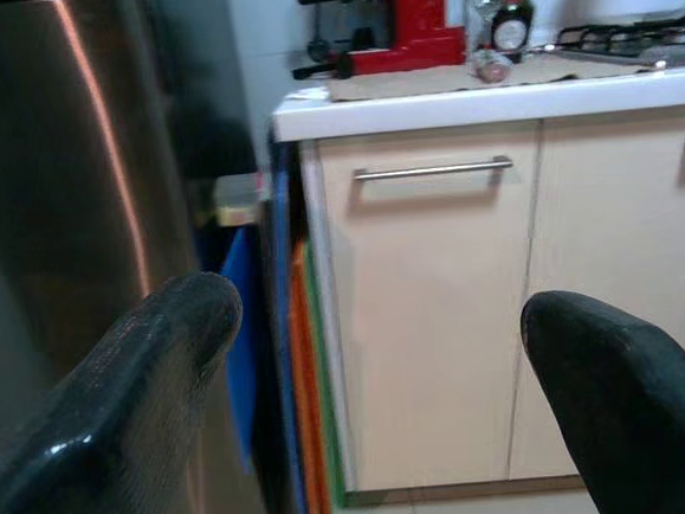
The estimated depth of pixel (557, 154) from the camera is 621 millimetres.
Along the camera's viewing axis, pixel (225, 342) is 100 millimetres out.
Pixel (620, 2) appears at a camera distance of 863 millimetres.
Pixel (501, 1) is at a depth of 936 millimetres.
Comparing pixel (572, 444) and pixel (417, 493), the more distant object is pixel (417, 493).
